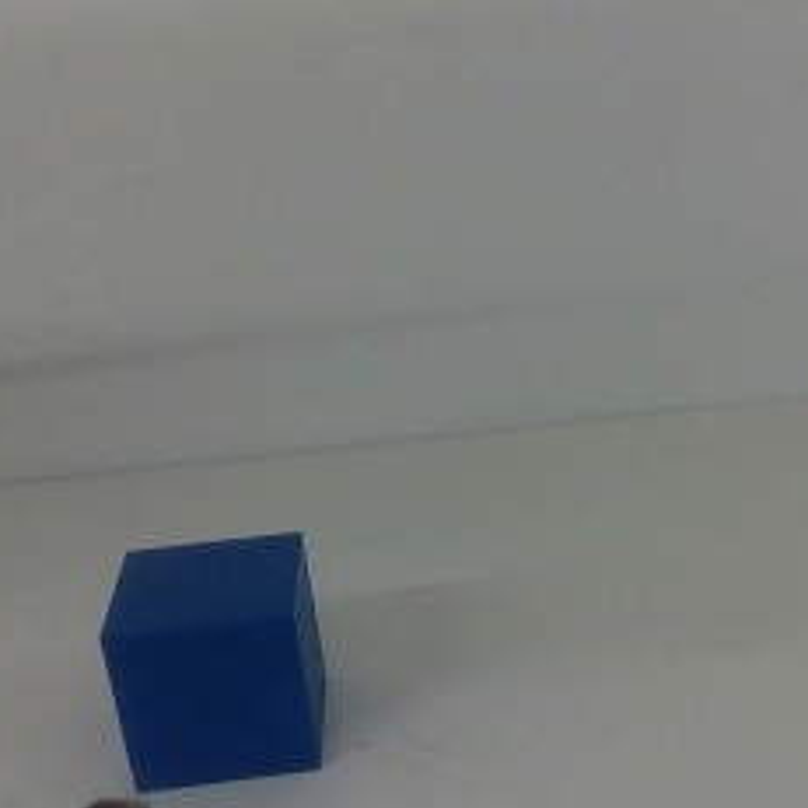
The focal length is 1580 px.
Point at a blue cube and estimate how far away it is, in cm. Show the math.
Pixel: (215, 659)
Edges: (199, 542), (228, 782)
Apparent size = sqrt((228 - 199)^2 + (782 - 542)^2) = 242 px
True size: about 7.0 cm
Depth = focal length * true size / apparent size = 1580 * 7.0 / 242 = 45.7 cm
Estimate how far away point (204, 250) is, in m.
0.629
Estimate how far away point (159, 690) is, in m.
0.434
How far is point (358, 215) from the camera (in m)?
0.628
